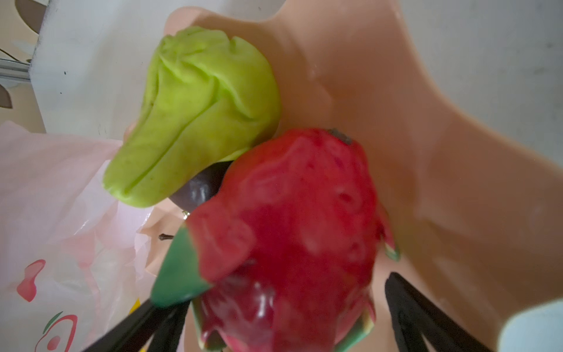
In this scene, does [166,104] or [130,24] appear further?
[130,24]

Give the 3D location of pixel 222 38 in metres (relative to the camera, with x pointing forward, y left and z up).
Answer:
(0.095, 0.031, 0.060)

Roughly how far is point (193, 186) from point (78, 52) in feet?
1.348

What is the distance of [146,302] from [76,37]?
1.473 feet

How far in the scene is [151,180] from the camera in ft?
0.272

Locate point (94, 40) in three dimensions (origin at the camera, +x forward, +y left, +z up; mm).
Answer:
(289, 282, 180)

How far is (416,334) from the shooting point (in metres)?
0.079

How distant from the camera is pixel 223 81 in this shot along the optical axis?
3.46 inches

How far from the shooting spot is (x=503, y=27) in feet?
0.310

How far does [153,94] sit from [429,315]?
0.138 meters

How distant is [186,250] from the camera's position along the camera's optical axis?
0.248 feet

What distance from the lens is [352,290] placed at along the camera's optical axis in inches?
3.23

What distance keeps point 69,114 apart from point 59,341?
35.6cm

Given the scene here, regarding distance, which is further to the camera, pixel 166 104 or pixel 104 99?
pixel 104 99

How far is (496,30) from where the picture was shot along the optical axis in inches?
3.77

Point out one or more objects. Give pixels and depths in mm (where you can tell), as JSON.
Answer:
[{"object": "peach bowl", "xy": [427, 152]}, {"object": "dragon fruit", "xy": [289, 228]}, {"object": "green pear", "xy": [198, 116], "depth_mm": 88}]

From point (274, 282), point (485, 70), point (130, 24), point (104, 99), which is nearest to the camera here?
point (274, 282)

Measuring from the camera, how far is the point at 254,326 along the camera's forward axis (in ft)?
0.238
